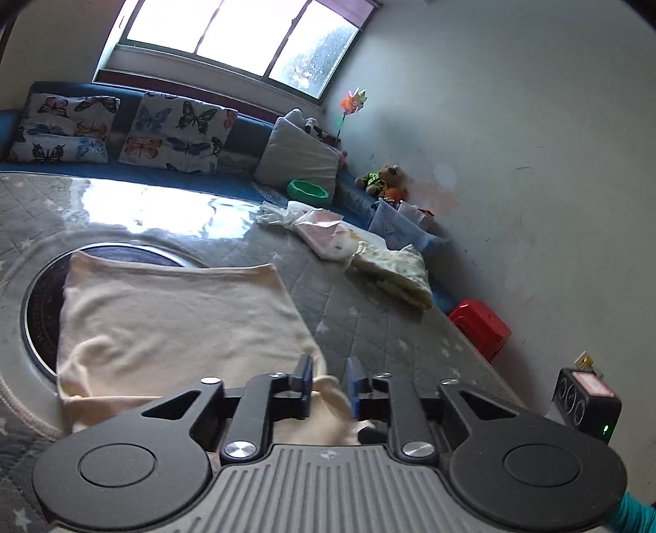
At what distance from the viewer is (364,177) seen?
2.155 m

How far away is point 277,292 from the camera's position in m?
0.410

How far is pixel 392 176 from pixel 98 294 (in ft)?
6.831

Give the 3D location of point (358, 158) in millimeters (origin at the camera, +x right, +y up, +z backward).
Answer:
(236, 1066, -2362)

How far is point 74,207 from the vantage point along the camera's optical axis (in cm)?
34.0

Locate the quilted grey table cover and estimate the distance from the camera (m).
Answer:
[368, 328], 0.462 m

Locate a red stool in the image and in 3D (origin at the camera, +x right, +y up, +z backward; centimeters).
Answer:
(479, 324), at (71.7, -17.5, -133.1)

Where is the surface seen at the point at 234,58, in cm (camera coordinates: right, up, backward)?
(-83.4, 201.4, -202.0)

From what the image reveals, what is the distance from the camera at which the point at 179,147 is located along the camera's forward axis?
1.460 meters

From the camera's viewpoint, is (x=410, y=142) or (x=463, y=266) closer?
(x=463, y=266)

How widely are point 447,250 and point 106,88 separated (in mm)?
2298

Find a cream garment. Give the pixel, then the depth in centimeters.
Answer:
[176,311], 30.5 centimeters

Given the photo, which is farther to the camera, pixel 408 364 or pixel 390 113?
pixel 390 113

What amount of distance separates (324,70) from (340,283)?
2.937 meters

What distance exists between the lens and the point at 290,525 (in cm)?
3.8

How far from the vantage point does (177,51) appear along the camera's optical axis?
66.32 inches

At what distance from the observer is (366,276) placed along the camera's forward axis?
614mm

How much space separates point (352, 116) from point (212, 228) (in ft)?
7.973

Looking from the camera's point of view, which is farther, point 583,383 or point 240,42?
point 240,42

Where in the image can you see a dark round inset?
(40, 294)

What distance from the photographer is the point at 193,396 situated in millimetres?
84
